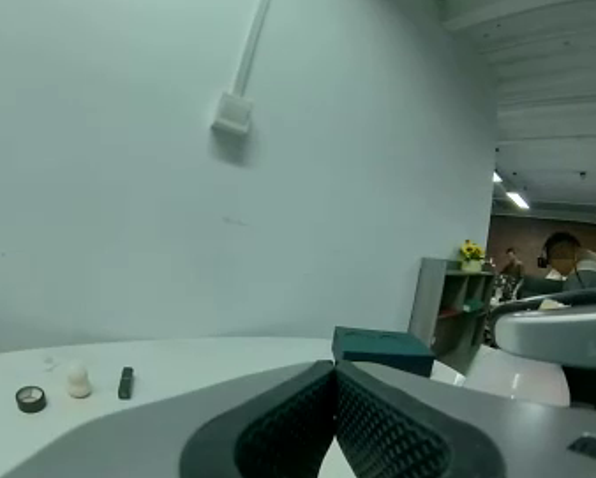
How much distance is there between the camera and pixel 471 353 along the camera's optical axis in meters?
1.52

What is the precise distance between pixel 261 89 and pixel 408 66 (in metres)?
0.77

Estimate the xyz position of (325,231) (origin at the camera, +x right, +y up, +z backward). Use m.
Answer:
(0.089, 0.023, -0.872)

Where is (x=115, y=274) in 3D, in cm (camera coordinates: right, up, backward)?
(-41.8, -8.2, -55.8)

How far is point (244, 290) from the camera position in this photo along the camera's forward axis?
739 millimetres

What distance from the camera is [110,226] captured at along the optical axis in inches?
21.27

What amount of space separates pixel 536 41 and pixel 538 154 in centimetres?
218.0

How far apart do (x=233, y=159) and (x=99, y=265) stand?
40.8 centimetres

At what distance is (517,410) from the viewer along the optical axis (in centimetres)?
5.5

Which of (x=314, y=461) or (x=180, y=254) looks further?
(x=180, y=254)

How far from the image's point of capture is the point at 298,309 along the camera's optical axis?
0.85 m

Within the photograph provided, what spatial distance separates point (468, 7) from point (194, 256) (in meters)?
1.82

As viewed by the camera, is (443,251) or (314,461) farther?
(443,251)

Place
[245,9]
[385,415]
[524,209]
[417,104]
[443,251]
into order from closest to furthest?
[385,415], [245,9], [417,104], [443,251], [524,209]

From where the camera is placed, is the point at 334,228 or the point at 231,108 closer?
the point at 231,108

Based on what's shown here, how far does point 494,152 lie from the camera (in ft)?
5.60

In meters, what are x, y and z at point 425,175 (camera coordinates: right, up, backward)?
(0.608, 0.305, -1.165)

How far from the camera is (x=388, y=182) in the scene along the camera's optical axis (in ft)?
3.34

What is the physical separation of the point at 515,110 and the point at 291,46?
8.459ft

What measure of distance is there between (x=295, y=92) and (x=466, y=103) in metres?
1.30

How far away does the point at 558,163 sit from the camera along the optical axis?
2.63 m

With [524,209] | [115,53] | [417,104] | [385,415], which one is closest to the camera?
[385,415]

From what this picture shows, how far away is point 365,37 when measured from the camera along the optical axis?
857 millimetres
